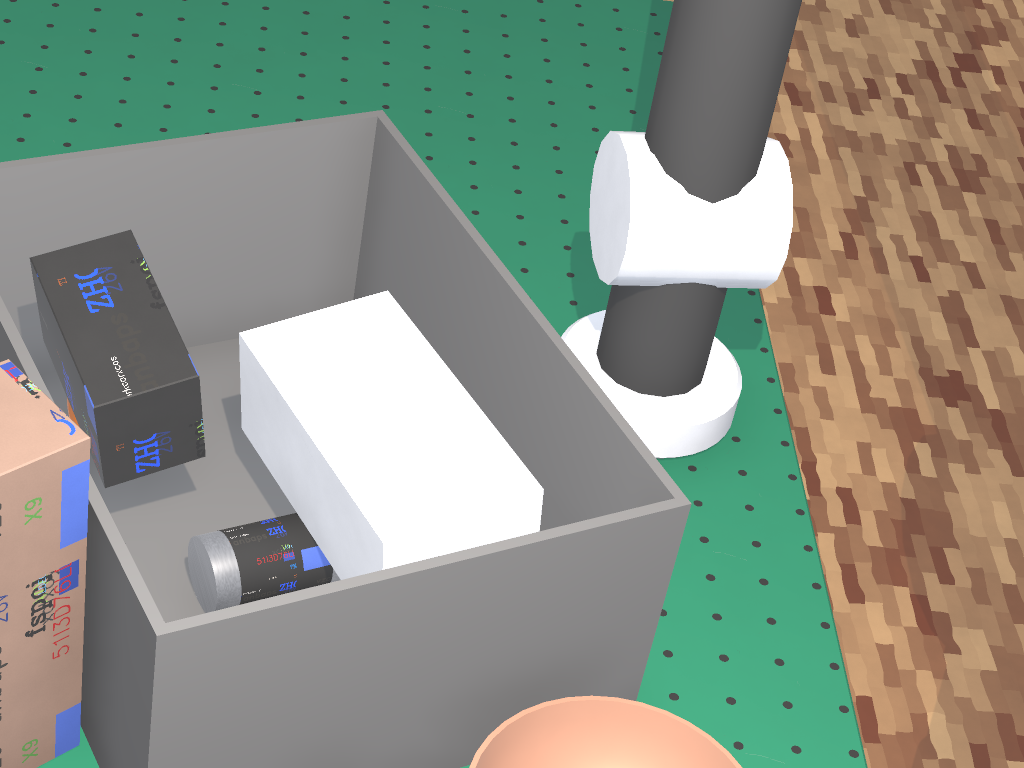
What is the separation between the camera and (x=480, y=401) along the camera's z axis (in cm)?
130.5

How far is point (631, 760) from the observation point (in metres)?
1.151

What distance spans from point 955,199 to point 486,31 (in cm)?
159.1

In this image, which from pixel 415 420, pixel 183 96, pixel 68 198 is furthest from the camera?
pixel 183 96

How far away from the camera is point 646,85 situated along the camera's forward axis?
179.0 cm

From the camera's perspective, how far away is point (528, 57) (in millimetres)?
1796

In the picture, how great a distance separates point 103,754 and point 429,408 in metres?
0.265

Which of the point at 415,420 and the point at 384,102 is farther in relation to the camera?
the point at 384,102

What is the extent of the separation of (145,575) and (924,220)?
2.148 m

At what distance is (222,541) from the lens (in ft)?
3.959

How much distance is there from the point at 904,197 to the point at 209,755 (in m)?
2.347

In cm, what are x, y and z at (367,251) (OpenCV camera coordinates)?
(-9.9, -9.0, 142.0)

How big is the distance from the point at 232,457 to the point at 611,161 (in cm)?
30.9

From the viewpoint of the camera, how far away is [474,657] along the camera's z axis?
1108 mm

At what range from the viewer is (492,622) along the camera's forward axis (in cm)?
109.6

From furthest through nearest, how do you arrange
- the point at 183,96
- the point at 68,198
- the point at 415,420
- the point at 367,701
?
the point at 183,96
the point at 68,198
the point at 415,420
the point at 367,701

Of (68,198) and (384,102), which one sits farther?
(384,102)

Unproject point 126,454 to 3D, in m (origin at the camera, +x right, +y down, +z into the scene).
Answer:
(-0.223, 0.041, 1.204)

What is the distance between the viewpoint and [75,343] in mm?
1186

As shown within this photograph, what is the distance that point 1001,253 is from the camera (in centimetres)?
314.1

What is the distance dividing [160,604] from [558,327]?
404 mm

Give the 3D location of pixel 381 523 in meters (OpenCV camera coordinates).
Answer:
(-0.070, 0.075, 1.123)
